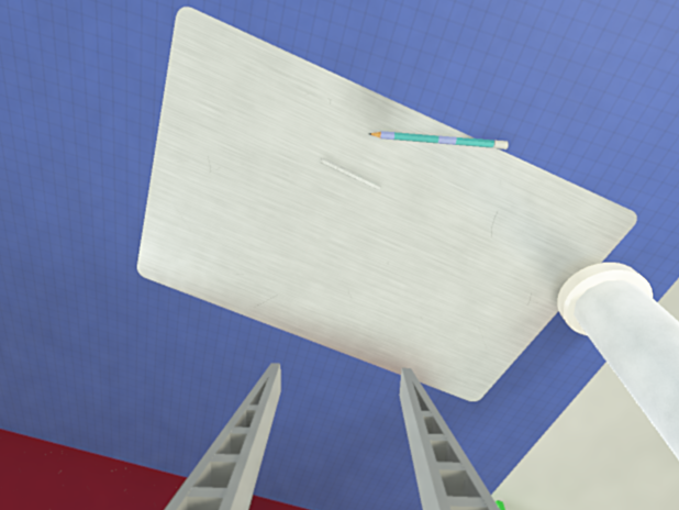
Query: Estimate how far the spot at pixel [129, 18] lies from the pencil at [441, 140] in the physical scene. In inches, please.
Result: Straight line: 12 in.
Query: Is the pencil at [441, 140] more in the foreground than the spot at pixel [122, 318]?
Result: yes
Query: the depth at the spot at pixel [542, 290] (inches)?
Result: Estimated at 17 in.
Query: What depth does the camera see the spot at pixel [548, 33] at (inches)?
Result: Estimated at 12 in.
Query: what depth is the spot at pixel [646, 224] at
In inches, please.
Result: Close to 15 in.
